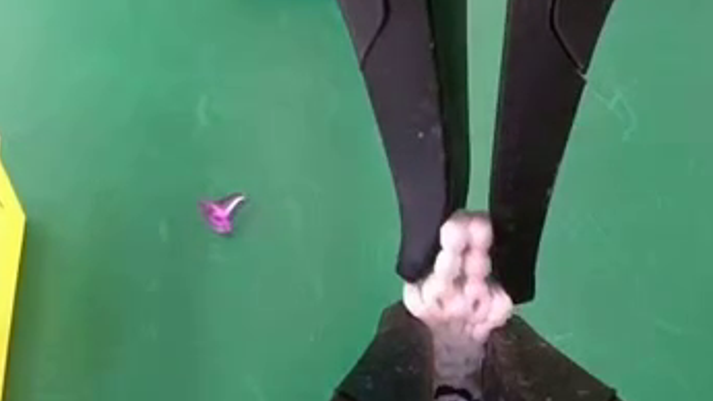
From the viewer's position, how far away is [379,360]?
8.3 centimetres

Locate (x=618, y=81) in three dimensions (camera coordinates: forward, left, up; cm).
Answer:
(36.7, -14.7, 6.6)

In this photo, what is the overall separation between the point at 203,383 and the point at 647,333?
0.202 m

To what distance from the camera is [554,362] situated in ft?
0.265

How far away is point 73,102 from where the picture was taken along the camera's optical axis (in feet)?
1.211

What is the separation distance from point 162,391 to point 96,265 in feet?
0.235

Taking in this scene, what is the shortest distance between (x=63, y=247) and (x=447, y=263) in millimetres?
278

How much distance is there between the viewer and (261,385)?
29.4 cm

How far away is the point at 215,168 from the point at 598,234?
0.639 feet

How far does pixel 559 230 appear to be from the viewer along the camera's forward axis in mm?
325

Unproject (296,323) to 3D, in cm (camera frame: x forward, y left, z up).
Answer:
(30.7, 2.7, -5.6)

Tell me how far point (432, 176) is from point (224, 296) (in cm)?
23.5

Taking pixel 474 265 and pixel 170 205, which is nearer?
pixel 474 265

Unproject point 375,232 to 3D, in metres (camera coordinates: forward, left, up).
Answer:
(0.328, -0.010, -0.016)

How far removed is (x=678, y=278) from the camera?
311mm

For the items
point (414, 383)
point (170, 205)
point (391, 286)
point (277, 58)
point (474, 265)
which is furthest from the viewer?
point (277, 58)

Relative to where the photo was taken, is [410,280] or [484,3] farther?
[484,3]

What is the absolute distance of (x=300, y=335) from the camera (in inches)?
11.97

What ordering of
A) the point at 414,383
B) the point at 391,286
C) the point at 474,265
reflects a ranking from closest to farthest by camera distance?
the point at 414,383 → the point at 474,265 → the point at 391,286

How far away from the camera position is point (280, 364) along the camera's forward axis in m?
0.298

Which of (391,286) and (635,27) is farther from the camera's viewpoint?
(635,27)

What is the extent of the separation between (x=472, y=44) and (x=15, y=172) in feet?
0.830

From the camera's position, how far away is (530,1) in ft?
0.276
